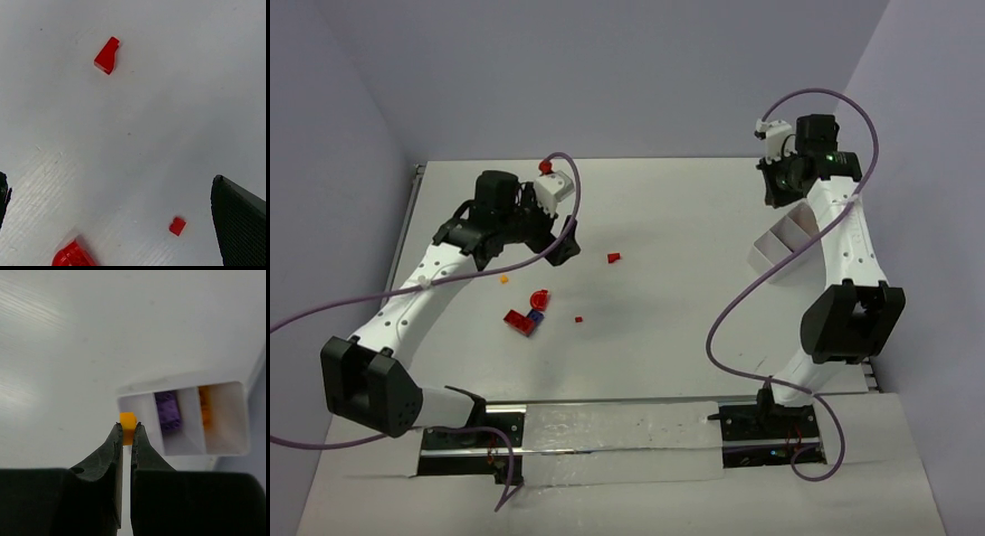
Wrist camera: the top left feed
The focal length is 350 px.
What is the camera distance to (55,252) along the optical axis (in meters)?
0.34

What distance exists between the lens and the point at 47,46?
0.36 metres

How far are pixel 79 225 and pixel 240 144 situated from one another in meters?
0.18

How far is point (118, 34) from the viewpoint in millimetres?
370

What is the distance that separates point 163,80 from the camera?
369mm

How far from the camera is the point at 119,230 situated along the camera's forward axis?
0.35 m

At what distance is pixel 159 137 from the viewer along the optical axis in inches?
14.26

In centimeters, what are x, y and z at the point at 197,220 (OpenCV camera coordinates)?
(6.5, 8.8, 35.7)

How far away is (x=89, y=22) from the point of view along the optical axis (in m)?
0.37

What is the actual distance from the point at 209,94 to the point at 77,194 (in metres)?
0.17

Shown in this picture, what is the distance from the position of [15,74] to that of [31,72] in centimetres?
1.6

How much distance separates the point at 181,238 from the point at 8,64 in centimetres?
24.8

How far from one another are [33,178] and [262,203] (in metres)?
0.28

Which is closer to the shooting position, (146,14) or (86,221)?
(86,221)

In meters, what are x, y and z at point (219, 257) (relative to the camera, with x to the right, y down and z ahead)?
(0.087, 0.125, 0.355)

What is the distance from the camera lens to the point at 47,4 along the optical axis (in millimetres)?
366

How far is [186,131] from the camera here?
0.36m

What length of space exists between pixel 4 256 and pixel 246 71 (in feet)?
1.02

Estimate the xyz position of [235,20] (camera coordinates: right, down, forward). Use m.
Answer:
(0.110, -0.121, 0.383)

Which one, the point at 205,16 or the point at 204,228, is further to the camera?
the point at 205,16

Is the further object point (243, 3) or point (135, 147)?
point (243, 3)
